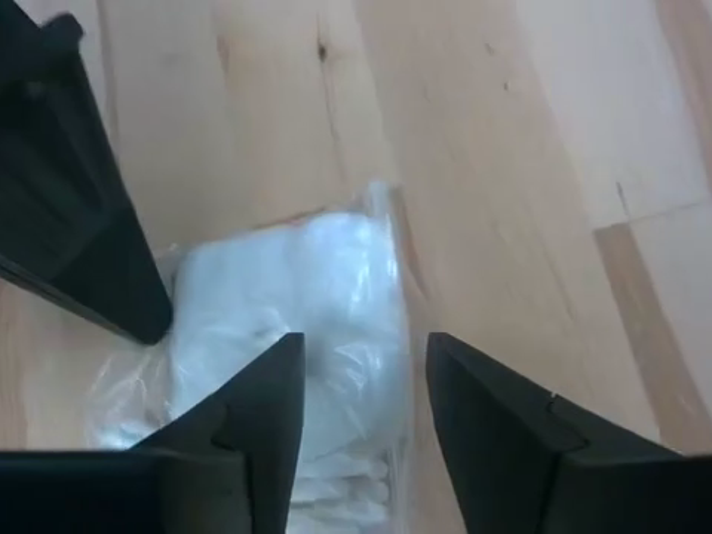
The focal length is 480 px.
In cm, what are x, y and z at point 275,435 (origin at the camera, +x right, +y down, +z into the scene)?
(-1.2, 2.5, 7.0)

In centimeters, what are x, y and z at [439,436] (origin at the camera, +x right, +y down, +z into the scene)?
(1.7, 3.4, 9.7)

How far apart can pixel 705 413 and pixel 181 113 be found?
16.7 centimetres

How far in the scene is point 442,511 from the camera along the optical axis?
119 mm

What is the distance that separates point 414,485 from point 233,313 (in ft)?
0.222

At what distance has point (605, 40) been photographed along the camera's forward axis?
0.438 feet

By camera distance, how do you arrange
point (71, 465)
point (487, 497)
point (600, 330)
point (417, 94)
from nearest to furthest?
point (71, 465)
point (487, 497)
point (600, 330)
point (417, 94)

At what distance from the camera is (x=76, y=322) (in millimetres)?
150

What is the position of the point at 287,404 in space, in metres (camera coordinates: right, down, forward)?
(-0.011, 0.022, 0.078)

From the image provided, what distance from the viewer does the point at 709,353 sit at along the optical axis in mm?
115

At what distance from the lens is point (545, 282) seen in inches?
4.91

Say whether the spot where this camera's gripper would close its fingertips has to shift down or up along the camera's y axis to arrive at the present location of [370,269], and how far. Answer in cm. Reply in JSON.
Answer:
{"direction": "up", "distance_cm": 2.0}

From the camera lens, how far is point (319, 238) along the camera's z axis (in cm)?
13.4

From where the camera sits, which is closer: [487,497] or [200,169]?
[487,497]

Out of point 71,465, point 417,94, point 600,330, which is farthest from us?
point 417,94

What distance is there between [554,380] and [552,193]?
0.048m

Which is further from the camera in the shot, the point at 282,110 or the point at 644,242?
the point at 282,110

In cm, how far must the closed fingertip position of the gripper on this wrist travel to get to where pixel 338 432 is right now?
3.0

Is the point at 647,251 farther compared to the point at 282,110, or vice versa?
the point at 282,110

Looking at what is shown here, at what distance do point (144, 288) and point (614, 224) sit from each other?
126 mm

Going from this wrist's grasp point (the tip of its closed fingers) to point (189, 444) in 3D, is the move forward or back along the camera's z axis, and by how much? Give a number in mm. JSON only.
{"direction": "back", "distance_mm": 53}

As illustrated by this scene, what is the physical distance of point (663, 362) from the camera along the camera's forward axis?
0.116 meters

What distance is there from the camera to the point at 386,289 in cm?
12.8

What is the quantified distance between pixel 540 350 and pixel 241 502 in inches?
3.56

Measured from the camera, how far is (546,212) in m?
0.128

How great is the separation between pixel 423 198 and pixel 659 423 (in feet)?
0.258

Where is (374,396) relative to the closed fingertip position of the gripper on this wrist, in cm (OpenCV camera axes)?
(0.1, 1.4, 1.7)
